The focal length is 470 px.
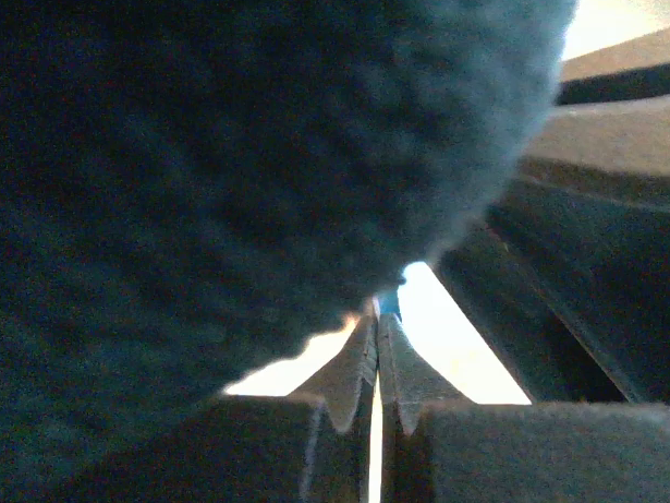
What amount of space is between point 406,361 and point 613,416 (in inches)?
2.66

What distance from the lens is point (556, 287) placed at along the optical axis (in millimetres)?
79

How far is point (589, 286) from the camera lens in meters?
0.079

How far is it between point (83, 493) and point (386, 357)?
7.7 centimetres

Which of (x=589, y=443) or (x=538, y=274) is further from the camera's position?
(x=538, y=274)

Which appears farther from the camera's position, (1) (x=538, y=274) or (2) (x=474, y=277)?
(2) (x=474, y=277)

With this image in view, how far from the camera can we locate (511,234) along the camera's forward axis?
0.270ft

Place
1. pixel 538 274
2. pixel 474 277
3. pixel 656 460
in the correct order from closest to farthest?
pixel 656 460
pixel 538 274
pixel 474 277

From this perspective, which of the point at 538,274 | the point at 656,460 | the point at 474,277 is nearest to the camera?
the point at 656,460

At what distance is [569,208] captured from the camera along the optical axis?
0.072 metres

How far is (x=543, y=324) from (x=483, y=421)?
0.259 ft

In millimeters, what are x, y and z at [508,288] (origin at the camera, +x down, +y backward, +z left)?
(8, -103, -39)

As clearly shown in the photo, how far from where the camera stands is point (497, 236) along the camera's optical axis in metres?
0.085

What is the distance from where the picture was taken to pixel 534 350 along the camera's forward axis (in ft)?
0.331

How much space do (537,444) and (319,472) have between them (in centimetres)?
1.8

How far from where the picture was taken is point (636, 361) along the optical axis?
7.6 cm

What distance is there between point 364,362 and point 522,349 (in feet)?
0.117

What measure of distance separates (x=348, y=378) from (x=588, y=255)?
49 mm

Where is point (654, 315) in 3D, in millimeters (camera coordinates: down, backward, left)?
(11, -73, -53)

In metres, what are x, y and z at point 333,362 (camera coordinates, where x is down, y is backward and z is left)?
(0.023, -0.096, 0.000)

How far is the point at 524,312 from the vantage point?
102mm

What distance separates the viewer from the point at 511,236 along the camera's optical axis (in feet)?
0.271

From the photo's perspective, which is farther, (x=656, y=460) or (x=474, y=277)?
(x=474, y=277)
